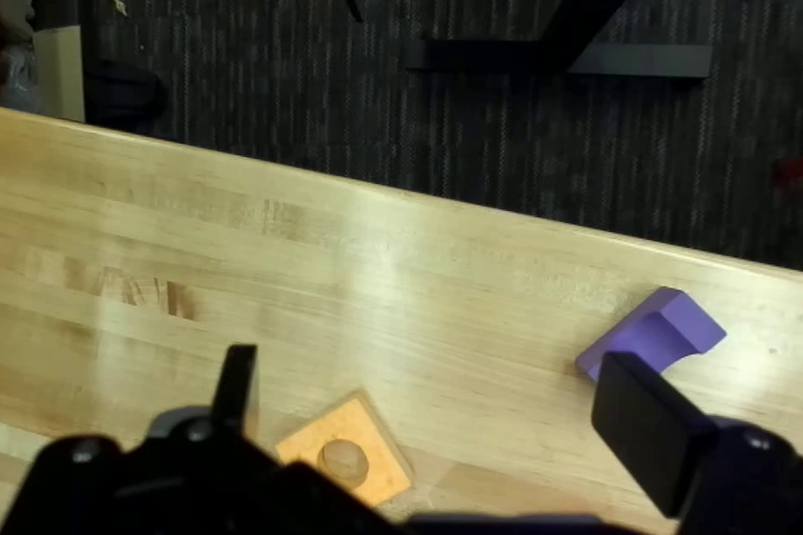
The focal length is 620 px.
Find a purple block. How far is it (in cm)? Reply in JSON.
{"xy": [666, 332], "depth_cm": 38.9}
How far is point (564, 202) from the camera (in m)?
1.276
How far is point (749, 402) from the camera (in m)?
0.414
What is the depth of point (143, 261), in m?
0.501
